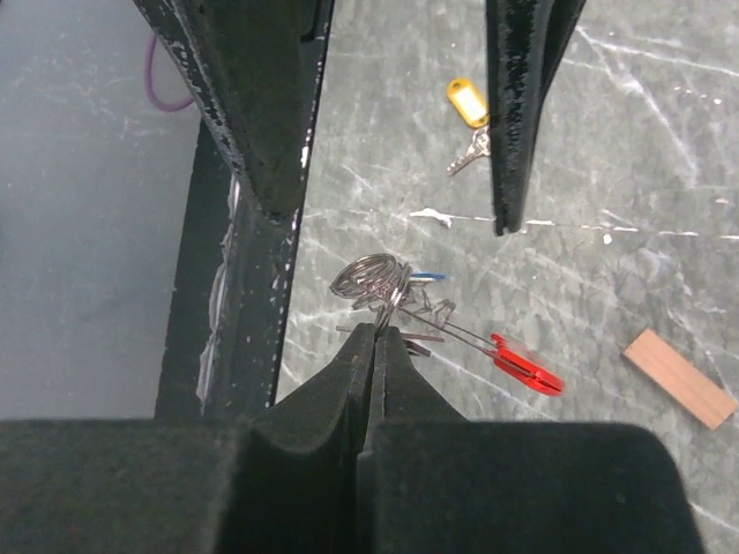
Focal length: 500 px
| nearer the camera, the spot at (x=16, y=35) or the spot at (x=520, y=312) | The spot at (x=520, y=312) |
| depth of the spot at (x=628, y=170) | 36.8 cm |
| farther item, the spot at (x=269, y=260) vs the spot at (x=576, y=53) | The spot at (x=269, y=260) |
| the spot at (x=146, y=174) z-depth | 50.8 cm |
| range to the spot at (x=449, y=263) | 40.5 cm |
| real distance the spot at (x=146, y=174) to the spot at (x=576, y=53) | 41.2 cm |
